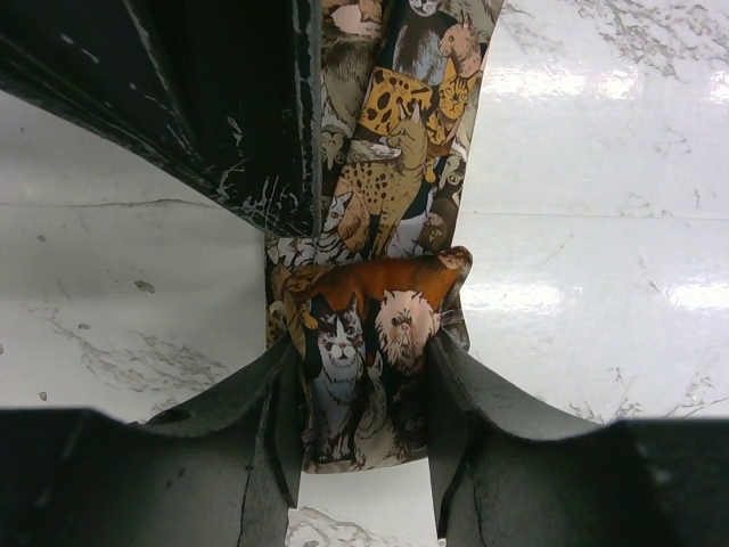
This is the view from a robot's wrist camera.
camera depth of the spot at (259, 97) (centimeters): 7.6
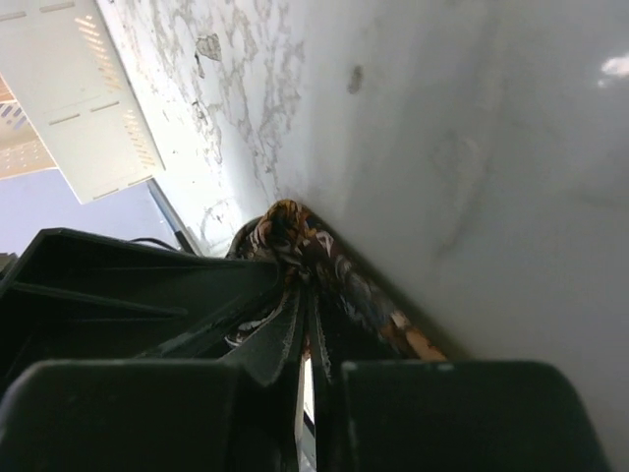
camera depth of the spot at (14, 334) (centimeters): 10.9
